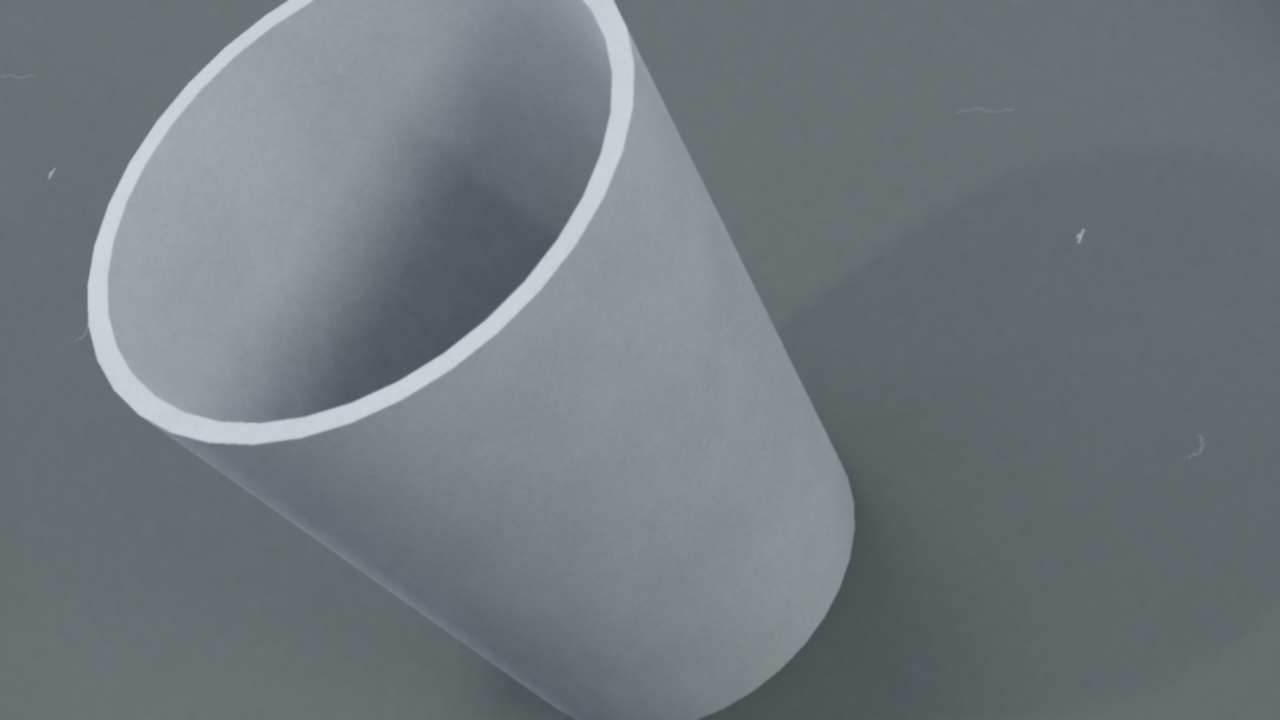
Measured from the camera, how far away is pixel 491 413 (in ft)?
1.233

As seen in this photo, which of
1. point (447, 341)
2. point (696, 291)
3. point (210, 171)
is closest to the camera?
point (696, 291)

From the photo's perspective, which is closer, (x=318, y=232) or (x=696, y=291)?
(x=696, y=291)

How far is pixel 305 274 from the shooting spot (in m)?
0.438

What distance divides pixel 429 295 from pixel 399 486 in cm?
7.2

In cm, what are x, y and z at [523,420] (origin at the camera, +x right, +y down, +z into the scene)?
(-1.4, 0.7, 37.9)

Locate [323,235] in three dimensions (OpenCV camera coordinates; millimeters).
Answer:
(-44, -17, 439)

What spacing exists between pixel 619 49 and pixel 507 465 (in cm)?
5.3

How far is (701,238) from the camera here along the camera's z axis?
1.307 feet

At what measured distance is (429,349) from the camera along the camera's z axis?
0.454 meters

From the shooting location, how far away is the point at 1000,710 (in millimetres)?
419

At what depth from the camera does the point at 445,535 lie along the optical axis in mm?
394

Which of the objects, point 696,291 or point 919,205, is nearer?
point 696,291

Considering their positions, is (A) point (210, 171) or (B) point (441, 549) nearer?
(B) point (441, 549)

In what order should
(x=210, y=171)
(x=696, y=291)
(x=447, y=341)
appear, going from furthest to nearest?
(x=447, y=341) > (x=210, y=171) > (x=696, y=291)

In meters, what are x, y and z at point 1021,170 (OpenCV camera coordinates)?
(0.057, -0.028, 0.474)

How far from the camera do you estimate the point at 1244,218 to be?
1.472ft

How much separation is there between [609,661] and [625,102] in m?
0.085

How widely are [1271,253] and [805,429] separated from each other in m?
0.071

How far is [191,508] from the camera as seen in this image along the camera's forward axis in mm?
516

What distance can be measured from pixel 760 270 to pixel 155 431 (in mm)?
113

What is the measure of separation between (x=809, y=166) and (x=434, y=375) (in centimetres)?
14.1

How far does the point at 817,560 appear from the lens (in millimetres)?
436
